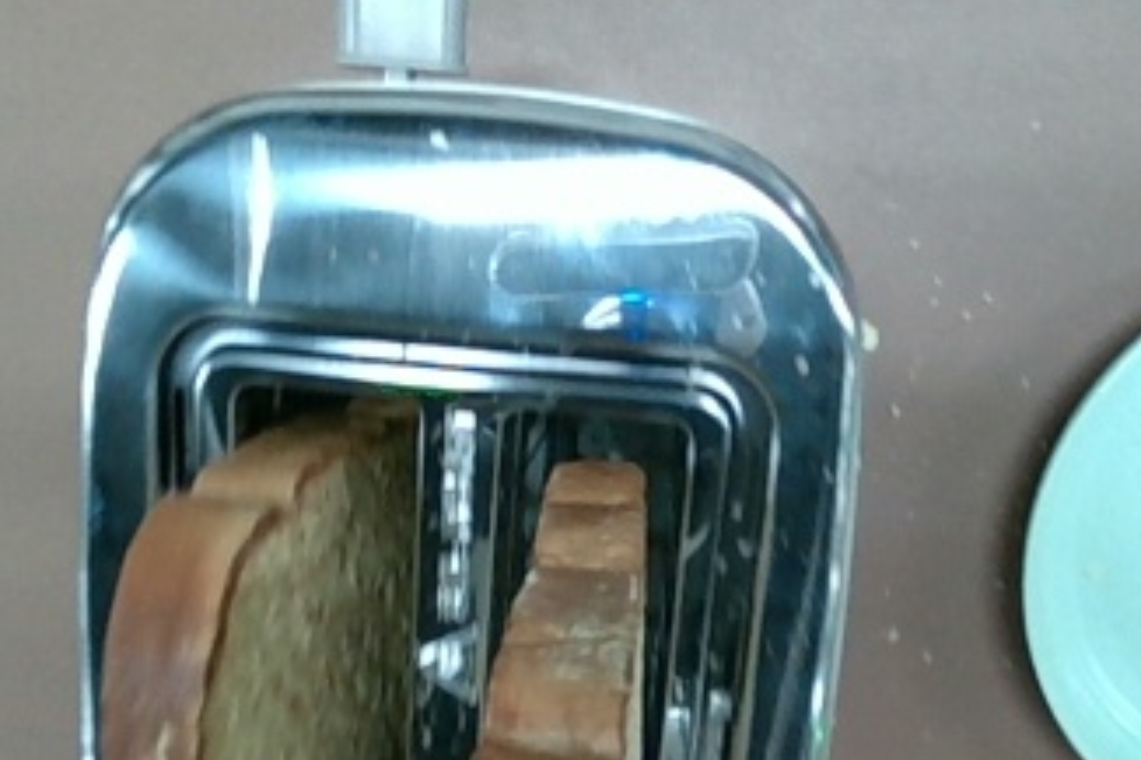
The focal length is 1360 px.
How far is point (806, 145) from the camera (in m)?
0.42
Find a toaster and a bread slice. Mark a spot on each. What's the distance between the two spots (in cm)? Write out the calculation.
Toaster: at (561, 271), depth ≈ 24.9 cm
Bread slice: at (260, 621), depth ≈ 23.9 cm
Offset in the image plane ≈ 8.3 cm
Depth offset = 24.9 - 23.9 = 1.0 cm
Distance = sqrt(offset in the image plane^2 + depth offset^2) = sqrt(8.3^2 + 1.0^2) = 8.4 cm
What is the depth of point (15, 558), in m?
0.46
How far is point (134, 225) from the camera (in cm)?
24.9
